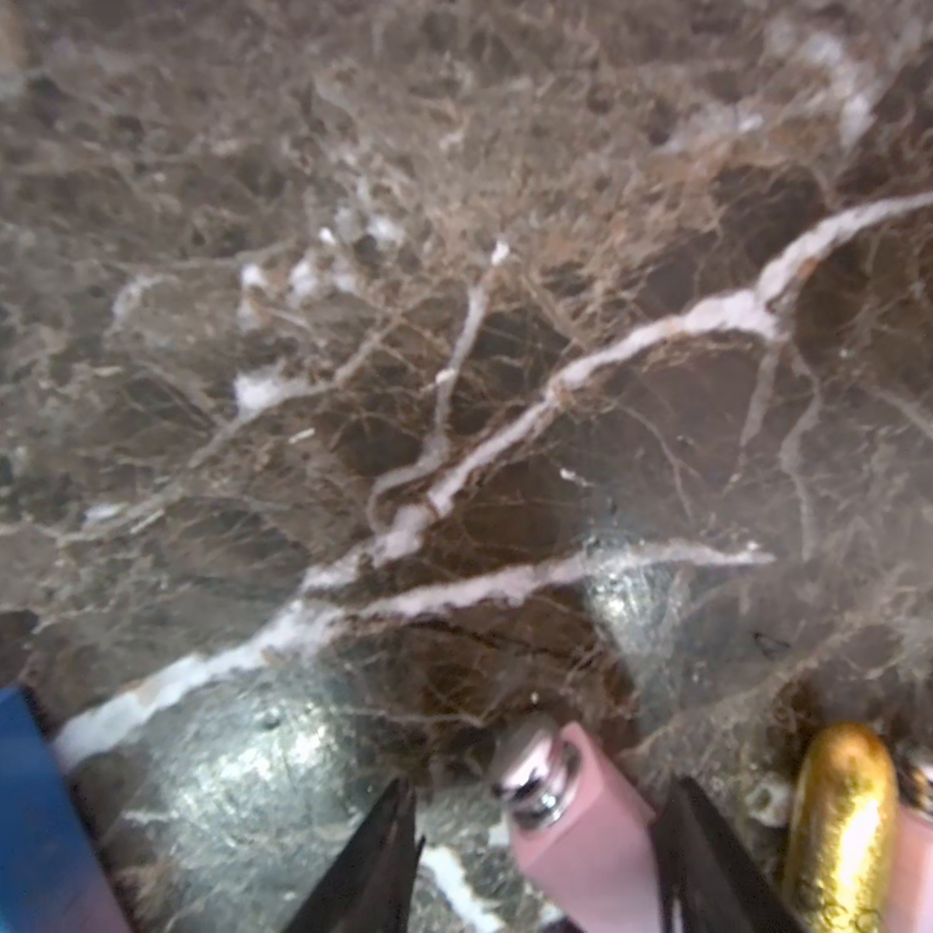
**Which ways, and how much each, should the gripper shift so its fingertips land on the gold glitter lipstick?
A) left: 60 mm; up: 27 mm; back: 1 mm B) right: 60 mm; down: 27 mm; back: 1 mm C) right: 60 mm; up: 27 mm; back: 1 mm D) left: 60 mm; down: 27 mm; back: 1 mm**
B

